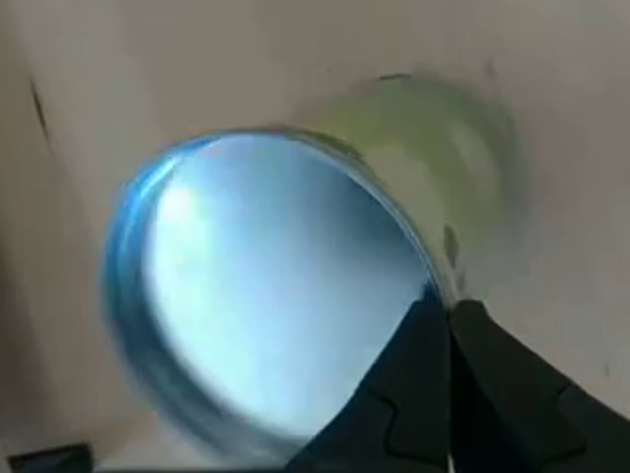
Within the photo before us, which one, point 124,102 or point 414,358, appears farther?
point 124,102

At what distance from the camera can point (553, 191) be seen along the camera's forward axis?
184mm

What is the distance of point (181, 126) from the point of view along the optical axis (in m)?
0.232

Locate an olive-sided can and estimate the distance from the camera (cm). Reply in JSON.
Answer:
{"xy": [273, 277], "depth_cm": 12.4}

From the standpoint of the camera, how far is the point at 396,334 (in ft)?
0.287

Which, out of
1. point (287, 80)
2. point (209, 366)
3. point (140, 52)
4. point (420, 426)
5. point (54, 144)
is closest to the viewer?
point (420, 426)

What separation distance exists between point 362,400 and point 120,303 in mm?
79

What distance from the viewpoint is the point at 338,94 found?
206mm

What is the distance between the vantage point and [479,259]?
0.644 feet

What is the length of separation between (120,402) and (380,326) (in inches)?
7.03

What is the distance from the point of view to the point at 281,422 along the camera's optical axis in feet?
0.433

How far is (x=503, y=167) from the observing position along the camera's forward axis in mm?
189

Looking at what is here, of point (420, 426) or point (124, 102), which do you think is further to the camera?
point (124, 102)

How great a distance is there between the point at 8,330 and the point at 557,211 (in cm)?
22.7

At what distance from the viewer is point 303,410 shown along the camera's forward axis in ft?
0.426

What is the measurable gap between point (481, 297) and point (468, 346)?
12.0 cm

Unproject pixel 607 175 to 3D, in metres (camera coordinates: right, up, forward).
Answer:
(0.084, 0.017, 0.177)

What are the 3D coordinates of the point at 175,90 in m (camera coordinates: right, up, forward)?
(-0.048, 0.051, 0.231)
